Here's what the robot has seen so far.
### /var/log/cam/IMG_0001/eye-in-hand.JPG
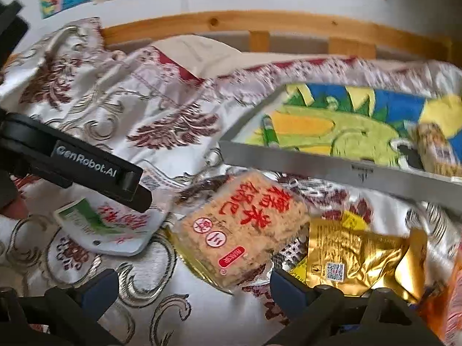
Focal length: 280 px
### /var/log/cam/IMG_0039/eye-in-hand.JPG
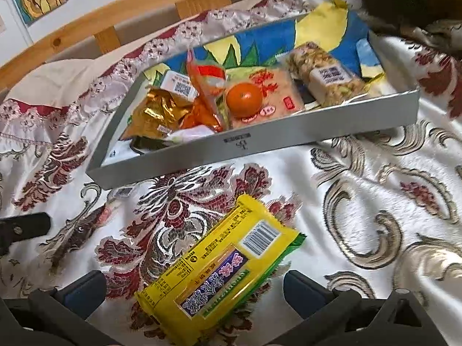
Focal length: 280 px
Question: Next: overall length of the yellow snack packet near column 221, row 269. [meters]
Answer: 0.106 m

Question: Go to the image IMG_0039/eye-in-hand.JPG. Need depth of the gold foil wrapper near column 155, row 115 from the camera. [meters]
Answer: 0.280 m

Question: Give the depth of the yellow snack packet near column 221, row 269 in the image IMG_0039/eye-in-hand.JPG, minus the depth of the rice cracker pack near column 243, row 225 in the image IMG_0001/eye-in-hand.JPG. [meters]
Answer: -0.046 m

